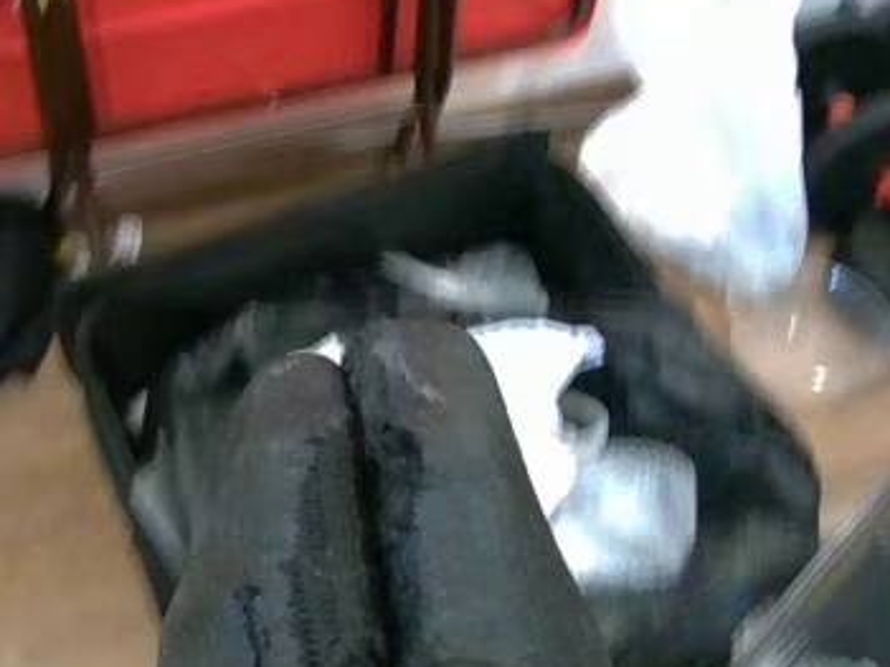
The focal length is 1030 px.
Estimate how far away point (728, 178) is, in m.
1.095
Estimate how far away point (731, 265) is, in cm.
110.5
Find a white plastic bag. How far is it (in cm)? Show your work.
Position in the image: (693, 161)
Endpoints: (602, 120), (799, 120)
Span in pixels = 799 − 602 = 197 px
True span ≈ 19.7 cm
Depth = focal length × true span / span in pixels = 1030 × 19.7 / 197 = 103.0 cm
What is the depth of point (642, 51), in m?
1.148
